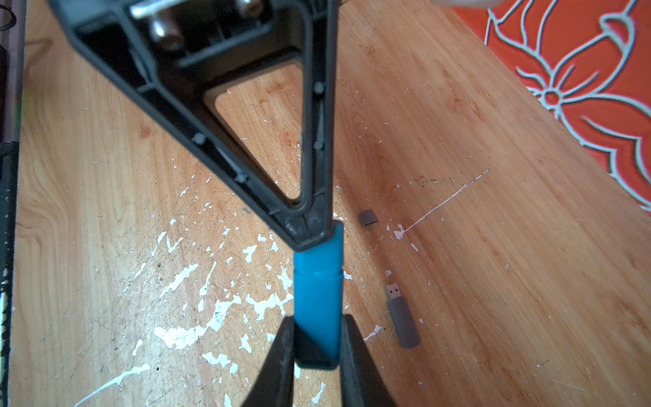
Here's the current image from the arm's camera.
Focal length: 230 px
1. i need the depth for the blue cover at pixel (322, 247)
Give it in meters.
0.089
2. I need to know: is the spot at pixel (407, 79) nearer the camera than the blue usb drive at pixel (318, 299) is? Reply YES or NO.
NO
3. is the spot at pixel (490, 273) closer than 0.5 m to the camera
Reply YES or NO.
YES
